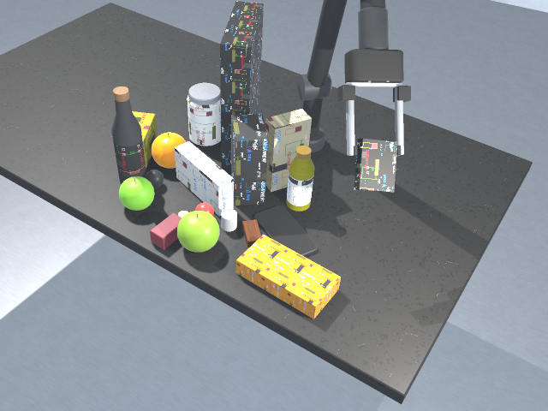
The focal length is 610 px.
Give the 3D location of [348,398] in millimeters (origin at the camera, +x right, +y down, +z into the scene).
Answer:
(228, 587, 1853)

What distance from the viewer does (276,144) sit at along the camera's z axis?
126.0 centimetres

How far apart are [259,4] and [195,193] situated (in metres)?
0.43

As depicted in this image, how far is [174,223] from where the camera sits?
121.5cm

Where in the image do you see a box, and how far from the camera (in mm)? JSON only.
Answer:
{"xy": [284, 145], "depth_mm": 1273}

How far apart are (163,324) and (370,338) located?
1092 millimetres

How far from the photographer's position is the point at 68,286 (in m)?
2.11

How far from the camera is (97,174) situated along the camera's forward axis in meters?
1.36

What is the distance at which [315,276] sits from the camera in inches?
44.28

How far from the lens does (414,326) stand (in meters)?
1.10

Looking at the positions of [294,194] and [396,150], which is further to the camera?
[294,194]

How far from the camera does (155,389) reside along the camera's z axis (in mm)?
1844

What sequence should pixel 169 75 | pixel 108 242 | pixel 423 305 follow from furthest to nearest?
pixel 108 242, pixel 169 75, pixel 423 305

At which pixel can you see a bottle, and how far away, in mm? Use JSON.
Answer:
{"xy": [127, 138], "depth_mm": 1242}

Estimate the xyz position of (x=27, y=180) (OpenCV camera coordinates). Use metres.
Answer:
(-0.540, -0.055, 1.337)

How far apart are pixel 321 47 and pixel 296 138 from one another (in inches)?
7.54

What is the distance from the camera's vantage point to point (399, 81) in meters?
1.07

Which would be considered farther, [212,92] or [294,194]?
[212,92]

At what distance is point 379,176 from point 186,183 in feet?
1.53
